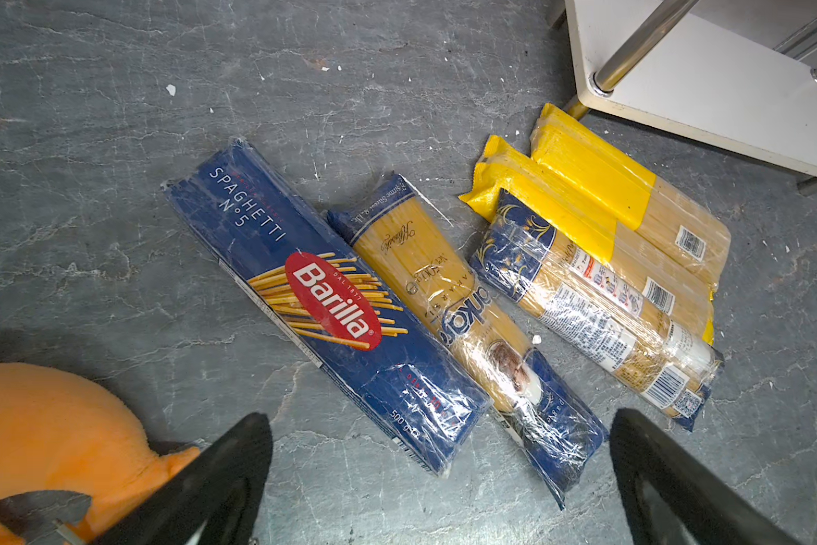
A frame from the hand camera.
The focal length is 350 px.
(1) At what distance from the camera does the labelled bag seen at 592,311 appear? I need it in mm. Digits only.
Solution: 320
(2) Along the gripper's forward direction, how far do the fingertips have left to the blue Barilla box seen at 322,297? I need it in mm. Digits only.
Solution: 135
(3) Looking at this frame, how far are the fingertips from the blue-ended bag seen at 463,328? I need it in mm. Digits only.
Solution: 184
(4) The labelled bag seen at 592,311 — left of the gripper or not? Return a boolean.
Solution: false
(5) How far across, left or right, is the blue Barilla box seen at 322,297 from the jaws? I need it in mm. Digits only. Positive means right.
Solution: -80
